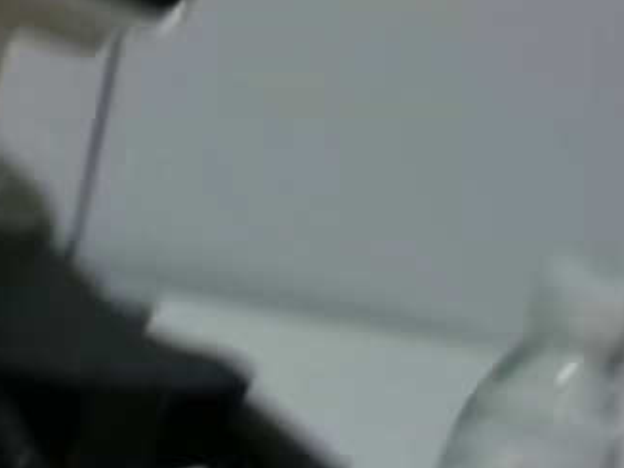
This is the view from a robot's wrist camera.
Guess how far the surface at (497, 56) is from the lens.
About 0.783 metres
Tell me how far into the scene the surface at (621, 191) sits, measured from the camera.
About 0.823 metres
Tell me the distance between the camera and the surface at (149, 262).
About 0.808 metres
